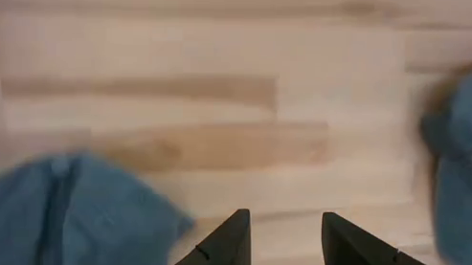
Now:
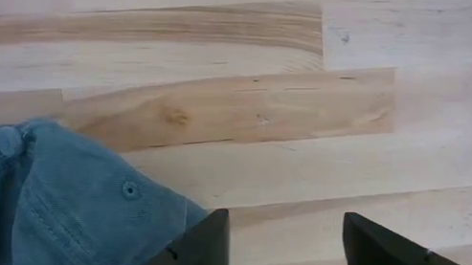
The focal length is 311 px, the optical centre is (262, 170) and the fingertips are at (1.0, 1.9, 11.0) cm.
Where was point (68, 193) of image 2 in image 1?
[103, 202]
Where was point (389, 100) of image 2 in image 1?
[323, 144]
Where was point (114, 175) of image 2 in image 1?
[134, 191]
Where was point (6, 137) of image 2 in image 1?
[59, 162]
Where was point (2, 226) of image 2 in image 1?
[51, 225]
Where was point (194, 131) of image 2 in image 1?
[185, 161]
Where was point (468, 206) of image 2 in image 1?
[382, 219]
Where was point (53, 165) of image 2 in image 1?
[92, 182]
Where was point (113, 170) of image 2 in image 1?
[134, 188]
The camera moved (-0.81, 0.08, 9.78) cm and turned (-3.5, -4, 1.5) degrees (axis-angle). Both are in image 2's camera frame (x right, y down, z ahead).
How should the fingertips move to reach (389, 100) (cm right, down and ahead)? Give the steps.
Same point in image 1: (323, 144)
Lens distortion: small
Without the rotation = (323, 144) rotated by (3.5, 4, -1.5) degrees = (345, 122)
Disparity in x = 345 - 389 = -44 px
Pixels from centre = 345 - 262 = 83 px
Depth = (focal length * move right - pixels from centre * move ahead) / disparity = (311 * (-0.81) - 83 * 9.78) / (-44) = (-251.91 - 811.74) / (-44) = -1063.65 / (-44) = 24.2 cm
Right of the camera = (x - centre x) * depth / focal length = (389 - 262) * 24.2 / 311 = 9.9 cm
Down from the camera = (y - centre y) * depth / focal length = (100 - 170) * 24.2 / 311 = -5.4 cm
From the fingertips = (right, down, depth) - fingertips = (9.9, -5.4, 24.2) - (1.0, 1.9, 11.0) = (8.9, -7.3, 13.2) cm
Between the fingers? no
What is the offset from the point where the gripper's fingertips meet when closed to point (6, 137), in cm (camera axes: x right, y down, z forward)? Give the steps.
Same point in image 1: (59, 162)
Lens distortion: small
Without the rotation = (59, 162) rotated by (3.5, 4, -1.5) degrees = (88, 149)
Disparity in x = 88 - 6 = 82 px
Pixels from centre = 88 - 262 = -174 px
Depth = (focal length * move right - pixels from centre * move ahead) / disparity = (311 * (-0.81) - (-174) * 9.78) / 82 = (-251.91 - (-1701.72)) / 82 = 1449.81 / 82 = 17.7 cm
Right of the camera: about -14.8 cm
Down from the camera: about -1.9 cm
From the fingertips = (right, down, depth) - fingertips = (-14.8, -1.9, 17.7) - (1.0, 1.9, 11.0) = (-15.8, -3.8, 6.7) cm
Between the fingers? no
